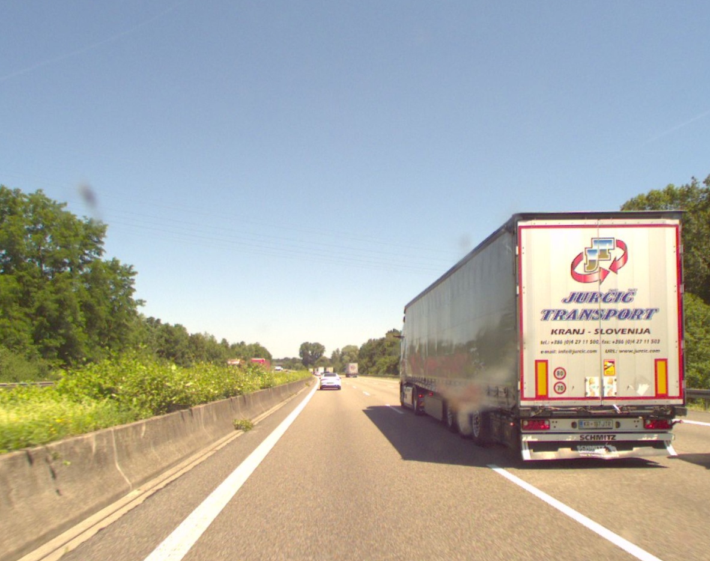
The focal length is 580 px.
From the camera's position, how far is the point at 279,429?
14.7m

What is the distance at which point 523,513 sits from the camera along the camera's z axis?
5.95 metres

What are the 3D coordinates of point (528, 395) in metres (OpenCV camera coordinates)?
(2.44, 1.64, 8.28)

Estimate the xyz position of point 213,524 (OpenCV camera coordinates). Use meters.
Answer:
(-1.42, 2.39, 5.46)

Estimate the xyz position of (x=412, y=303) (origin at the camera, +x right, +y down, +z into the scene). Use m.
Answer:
(1.96, 0.87, 20.49)

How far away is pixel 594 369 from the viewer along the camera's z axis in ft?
25.7

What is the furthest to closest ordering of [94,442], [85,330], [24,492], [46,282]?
1. [85,330]
2. [46,282]
3. [94,442]
4. [24,492]

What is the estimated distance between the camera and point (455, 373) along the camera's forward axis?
1330cm

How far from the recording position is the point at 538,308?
7.99 meters

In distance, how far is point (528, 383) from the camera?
846cm

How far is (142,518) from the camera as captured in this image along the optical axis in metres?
5.74

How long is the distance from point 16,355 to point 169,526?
49108 millimetres

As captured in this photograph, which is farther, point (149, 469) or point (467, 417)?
point (467, 417)

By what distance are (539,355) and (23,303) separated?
58.4m

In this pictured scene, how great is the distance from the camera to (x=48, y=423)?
6061 millimetres

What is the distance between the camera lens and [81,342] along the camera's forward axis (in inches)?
2190

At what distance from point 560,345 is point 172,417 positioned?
652cm

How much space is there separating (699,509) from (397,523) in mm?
3278

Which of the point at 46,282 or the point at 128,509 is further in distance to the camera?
the point at 46,282

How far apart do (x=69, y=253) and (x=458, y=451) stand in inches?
2113

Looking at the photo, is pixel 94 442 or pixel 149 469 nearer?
pixel 94 442

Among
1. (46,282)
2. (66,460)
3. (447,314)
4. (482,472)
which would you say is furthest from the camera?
(46,282)

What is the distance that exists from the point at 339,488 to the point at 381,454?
3.14 m
